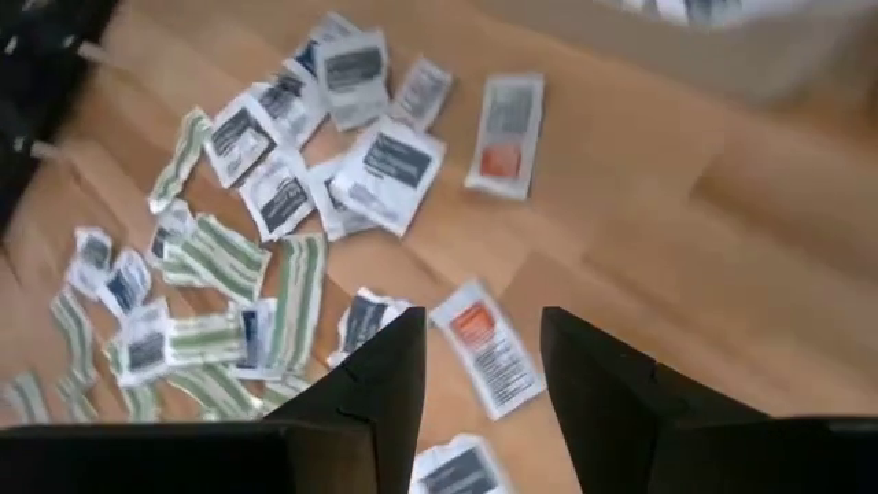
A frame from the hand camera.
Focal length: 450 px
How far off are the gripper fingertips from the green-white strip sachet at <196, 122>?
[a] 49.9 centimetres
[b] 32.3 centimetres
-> b
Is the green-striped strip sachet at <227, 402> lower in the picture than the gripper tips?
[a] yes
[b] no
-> a
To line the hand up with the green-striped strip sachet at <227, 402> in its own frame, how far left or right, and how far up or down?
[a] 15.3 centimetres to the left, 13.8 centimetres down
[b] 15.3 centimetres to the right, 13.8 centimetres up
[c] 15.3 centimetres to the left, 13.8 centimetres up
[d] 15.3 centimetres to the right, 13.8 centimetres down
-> a
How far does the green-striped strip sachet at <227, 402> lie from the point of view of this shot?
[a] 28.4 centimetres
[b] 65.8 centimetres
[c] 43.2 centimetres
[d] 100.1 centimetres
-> a
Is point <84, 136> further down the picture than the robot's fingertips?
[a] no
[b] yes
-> a
